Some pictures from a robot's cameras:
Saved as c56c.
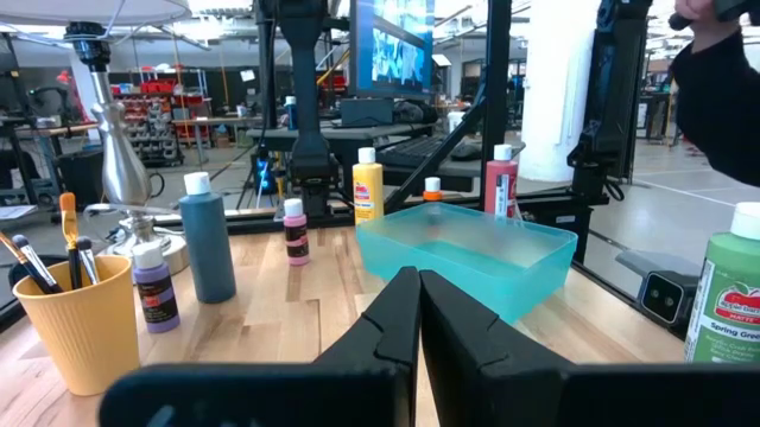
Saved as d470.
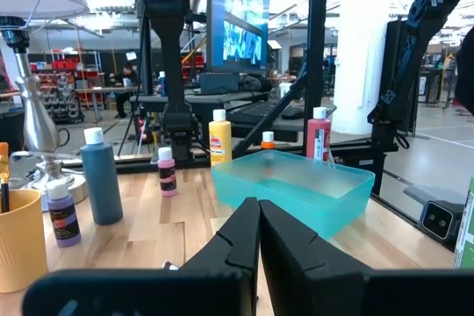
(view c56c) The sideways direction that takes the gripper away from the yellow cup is right.
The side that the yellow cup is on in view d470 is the left.
